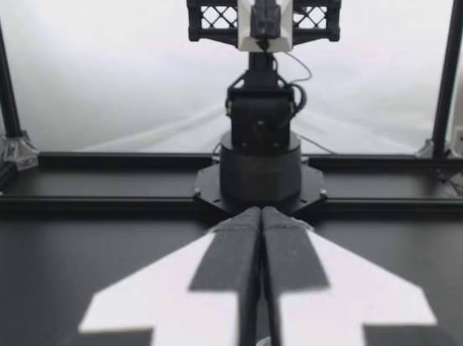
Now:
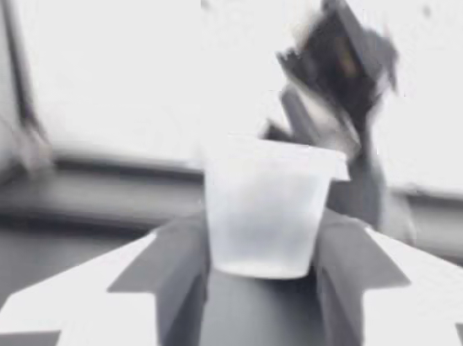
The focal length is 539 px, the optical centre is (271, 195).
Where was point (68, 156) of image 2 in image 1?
[51, 156]
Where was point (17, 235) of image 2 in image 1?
[34, 224]
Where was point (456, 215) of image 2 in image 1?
[360, 174]
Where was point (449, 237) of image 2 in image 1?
[354, 191]
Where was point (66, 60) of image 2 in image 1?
[40, 78]
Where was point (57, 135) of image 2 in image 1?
[40, 140]
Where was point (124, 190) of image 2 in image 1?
[105, 180]
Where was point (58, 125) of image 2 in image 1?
[38, 131]
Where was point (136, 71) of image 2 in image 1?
[99, 82]
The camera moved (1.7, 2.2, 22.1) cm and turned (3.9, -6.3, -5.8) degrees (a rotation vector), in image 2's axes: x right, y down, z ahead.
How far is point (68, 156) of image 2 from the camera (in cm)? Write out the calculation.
In image 1: (51, 156)
Lens distortion: small
Corrected for the turn = (51, 156) rotated by (-3.9, 6.3, 5.8) degrees = (121, 175)
Parallax in x = 121 - 68 = 53 px
Pixels from centre = 121 - 271 = -150 px
Depth = (focal length · move right - pixels from centre · move ahead) / parallax = (539 · 1.7 - (-150) · 22.1) / 53 = (916.3 - (-3315)) / 53 = 4231.3 / 53 = 79.8 cm
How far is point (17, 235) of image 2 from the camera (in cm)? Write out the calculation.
In image 1: (34, 224)
Lens distortion: small
Corrected for the turn = (34, 224) rotated by (-3.9, 6.3, 5.8) degrees = (97, 239)
Parallax in x = 97 - 17 = 80 px
Pixels from centre = 97 - 271 = -174 px
Depth = (focal length · move right - pixels from centre · move ahead) / parallax = (539 · 1.7 - (-174) · 22.1) / 80 = (916.3 - (-3845.4)) / 80 = 4761.7 / 80 = 59.5 cm
